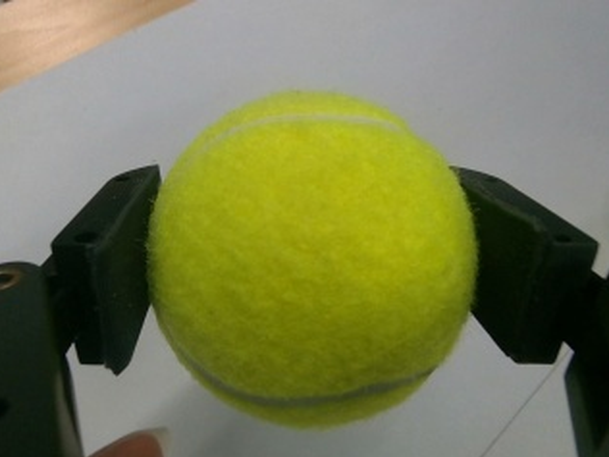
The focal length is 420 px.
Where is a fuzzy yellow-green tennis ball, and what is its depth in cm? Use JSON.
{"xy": [311, 236], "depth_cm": 7.3}
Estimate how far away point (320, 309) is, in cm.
7.3
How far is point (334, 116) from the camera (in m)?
0.082
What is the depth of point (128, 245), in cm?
8.5
